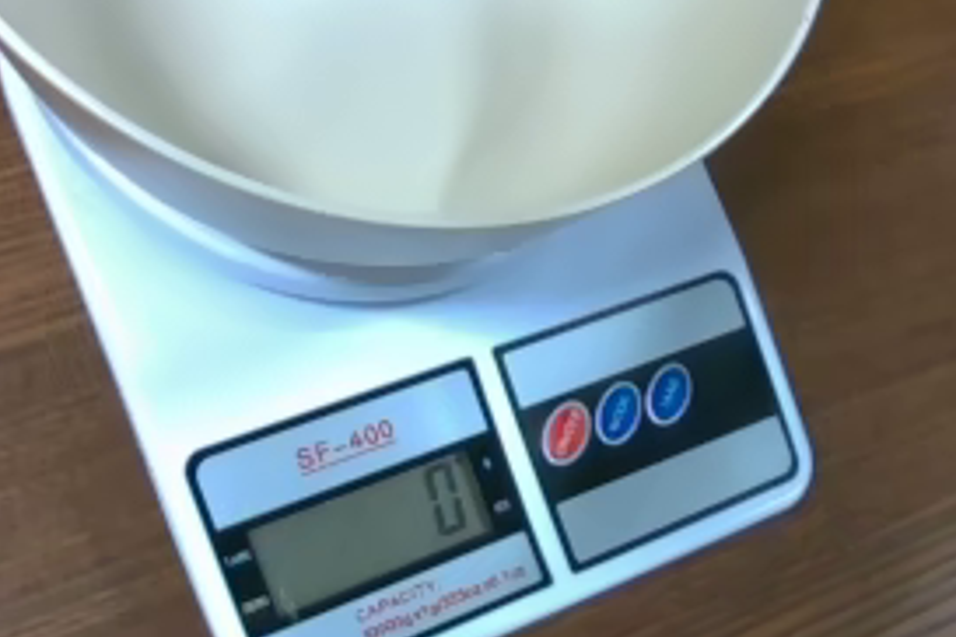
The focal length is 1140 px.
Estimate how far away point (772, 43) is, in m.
0.207
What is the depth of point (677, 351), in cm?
27.9
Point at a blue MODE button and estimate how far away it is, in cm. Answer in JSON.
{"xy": [670, 386], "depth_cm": 27.7}
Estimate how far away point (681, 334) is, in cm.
28.0
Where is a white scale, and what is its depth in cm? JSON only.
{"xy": [435, 460], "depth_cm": 25.6}
